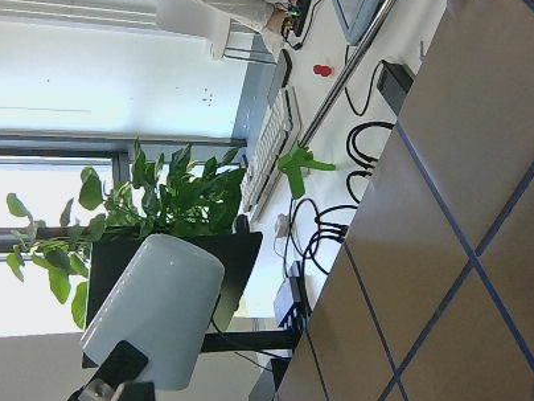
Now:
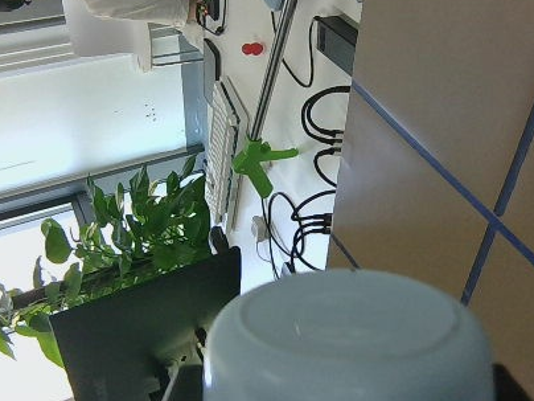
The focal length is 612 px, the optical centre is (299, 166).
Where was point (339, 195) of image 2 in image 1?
[359, 211]
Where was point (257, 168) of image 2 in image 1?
[296, 171]
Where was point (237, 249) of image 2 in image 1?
[260, 235]
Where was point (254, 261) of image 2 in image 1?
[269, 254]
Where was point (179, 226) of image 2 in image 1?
[204, 209]
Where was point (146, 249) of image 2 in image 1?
[168, 220]
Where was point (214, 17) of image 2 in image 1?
[297, 34]
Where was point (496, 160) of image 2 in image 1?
[487, 212]
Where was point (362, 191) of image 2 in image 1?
[379, 212]
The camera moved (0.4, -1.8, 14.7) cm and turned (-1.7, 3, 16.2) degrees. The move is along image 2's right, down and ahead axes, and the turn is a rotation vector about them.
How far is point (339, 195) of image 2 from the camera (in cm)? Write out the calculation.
In image 1: (359, 211)
Lens distortion: small
With the camera's turn undone = (359, 211) rotated by (1.7, -3, -16.2) degrees = (335, 179)
Shift in y = 179 − 195 = -16 px
Pixels from centre = 179 − 166 = 13 px
Depth = (focal length × move down − pixels from centre × move ahead) ÷ shift = (612 × (-1.8) − 13 × 14.7) ÷ (-16) = (-1101.6 − 191.1) ÷ (-16) = -1292.7 ÷ (-16) = 80.8 cm
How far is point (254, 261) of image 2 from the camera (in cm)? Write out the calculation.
In image 1: (269, 254)
Lens distortion: small
With the camera's turn undone = (269, 254) rotated by (1.7, -3, -16.2) degrees = (261, 245)
Shift in y = 245 − 261 = -16 px
Pixels from centre = 245 − 166 = 79 px
Depth = (focal length × move down − pixels from centre × move ahead) ÷ shift = (612 × (-1.8) − 79 × 14.7) ÷ (-16) = (-1101.6 − 1161.3) ÷ (-16) = -2262.9 ÷ (-16) = 141.4 cm
